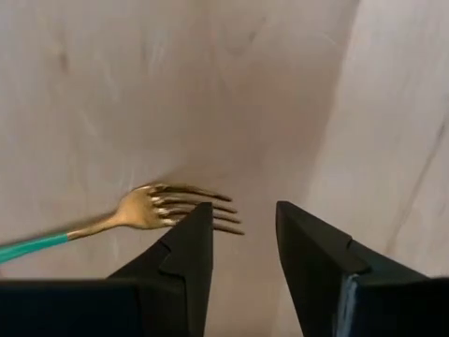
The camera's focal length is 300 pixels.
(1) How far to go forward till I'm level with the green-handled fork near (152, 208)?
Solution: about 0.022 m
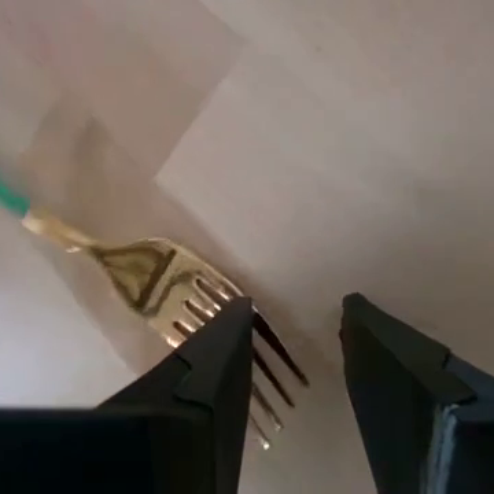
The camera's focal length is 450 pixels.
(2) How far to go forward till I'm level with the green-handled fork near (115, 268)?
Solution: about 0.028 m
